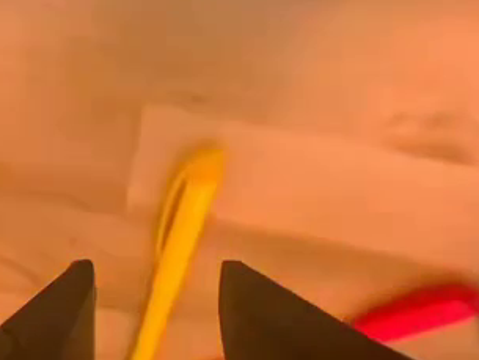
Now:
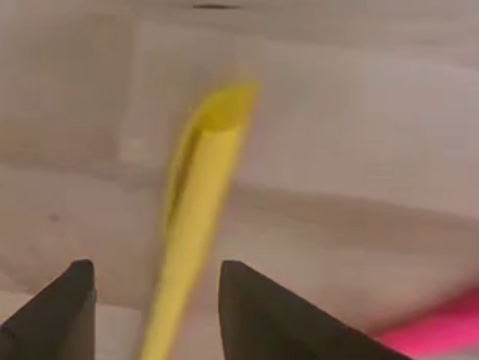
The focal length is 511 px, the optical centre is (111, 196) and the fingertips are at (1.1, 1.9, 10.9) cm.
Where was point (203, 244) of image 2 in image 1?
[185, 265]
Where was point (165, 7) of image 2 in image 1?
[162, 95]
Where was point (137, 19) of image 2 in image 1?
[142, 103]
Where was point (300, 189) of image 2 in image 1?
[257, 226]
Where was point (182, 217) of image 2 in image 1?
[171, 244]
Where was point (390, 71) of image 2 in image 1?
[318, 147]
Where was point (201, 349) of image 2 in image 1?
[180, 349]
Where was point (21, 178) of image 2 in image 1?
[51, 211]
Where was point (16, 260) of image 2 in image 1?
[41, 272]
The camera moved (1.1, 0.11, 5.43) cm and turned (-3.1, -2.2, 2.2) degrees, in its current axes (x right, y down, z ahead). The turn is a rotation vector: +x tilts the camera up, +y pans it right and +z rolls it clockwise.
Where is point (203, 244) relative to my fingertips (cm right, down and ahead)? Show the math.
In image 1: (185, 265)
Lens distortion: small, but there's too little parallax to triangulate reliably
Depth by eye ≈ 15.0 cm
Right of the camera = (x - centre x) × depth / focal length = (203 - 111) × 15.0 / 511 = 2.7 cm
Down from the camera = (y - centre y) × depth / focal length = (244 - 196) × 15.0 / 511 = 1.4 cm
Offset = (right, down, depth) - fingertips = (2.7, 1.4, 15.0) - (1.1, 1.9, 10.9) = (1.6, -0.5, 4.1) cm
Would the fingertips close on that exact spot? no
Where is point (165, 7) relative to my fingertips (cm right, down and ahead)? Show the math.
In image 1: (162, 95)
Lens distortion: small
With the camera's turn undone = (162, 95) rotated by (3.1, 2.2, -2.2) degrees = (178, 63)
Disparity in y = 63 - 7 = 56 px
Pixels from centre = 63 - 196 = -133 px
Depth = (focal length × move down - pixels from centre × move ahead) / disparity = (511 × 0.11 - (-133) × 5.43) / 56 = (56.21 - (-722.19)) / 56 = 778.4 / 56 = 13.9 cm
Right of the camera = (x - centre x) × depth / focal length = (165 - 111) × 13.9 / 511 = 1.5 cm
Down from the camera = (y - centre y) × depth / focal length = (7 - 196) × 13.9 / 511 = -5.1 cm
Offset = (right, down, depth) - fingertips = (1.5, -5.1, 13.9) - (1.1, 1.9, 10.9) = (0.4, -7.0, 3.0) cm
Would the fingertips close on that exact spot? no
